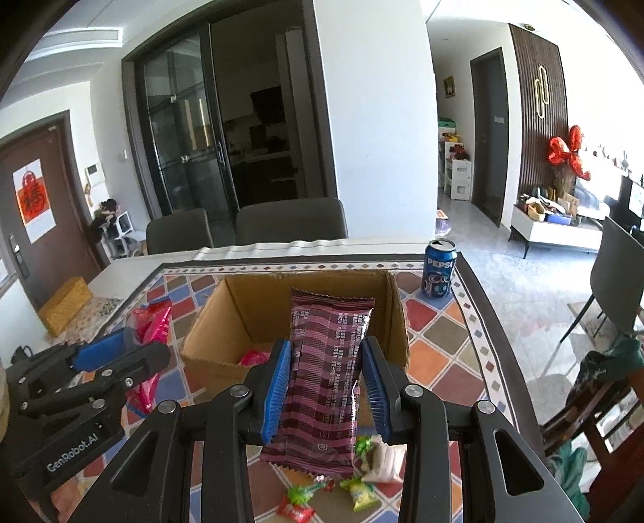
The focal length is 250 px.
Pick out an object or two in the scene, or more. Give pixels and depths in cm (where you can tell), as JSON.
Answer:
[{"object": "open cardboard box", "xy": [395, 305]}, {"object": "maroon striped bar wrapper", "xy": [326, 378], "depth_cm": 11.1}, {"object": "blue can", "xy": [439, 267], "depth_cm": 42.1}]

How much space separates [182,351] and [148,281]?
0.634m

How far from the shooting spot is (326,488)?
0.679 feet

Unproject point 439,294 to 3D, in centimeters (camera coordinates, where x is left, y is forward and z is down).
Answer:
(-22.3, 45.2, 3.4)

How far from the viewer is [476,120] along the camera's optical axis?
231.6 cm

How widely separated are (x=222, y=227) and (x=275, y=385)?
1884 millimetres

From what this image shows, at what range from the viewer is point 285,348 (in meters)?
0.108

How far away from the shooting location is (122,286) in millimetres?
675

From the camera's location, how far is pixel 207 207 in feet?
5.561

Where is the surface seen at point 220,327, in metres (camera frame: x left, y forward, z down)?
(0.143, 0.312, 0.068)

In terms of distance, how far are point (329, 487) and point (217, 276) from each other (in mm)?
578

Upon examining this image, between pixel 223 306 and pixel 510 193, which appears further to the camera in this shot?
pixel 510 193

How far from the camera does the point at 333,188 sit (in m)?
1.377

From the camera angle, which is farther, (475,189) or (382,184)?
(475,189)

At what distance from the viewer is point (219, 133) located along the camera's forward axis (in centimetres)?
132.5

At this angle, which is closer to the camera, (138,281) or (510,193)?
(138,281)

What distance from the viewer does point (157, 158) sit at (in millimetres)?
1455

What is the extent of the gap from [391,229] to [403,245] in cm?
86.7
